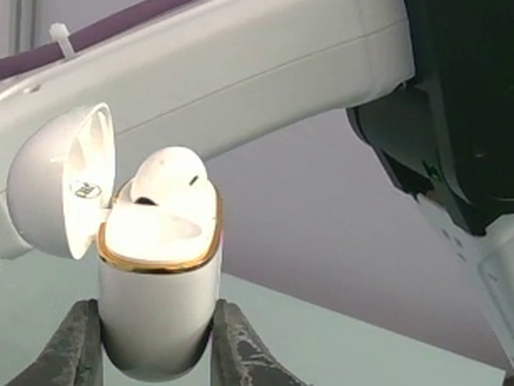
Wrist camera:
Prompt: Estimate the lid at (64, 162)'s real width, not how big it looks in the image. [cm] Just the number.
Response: 1.9

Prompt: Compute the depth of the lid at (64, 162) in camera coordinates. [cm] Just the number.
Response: 12.1

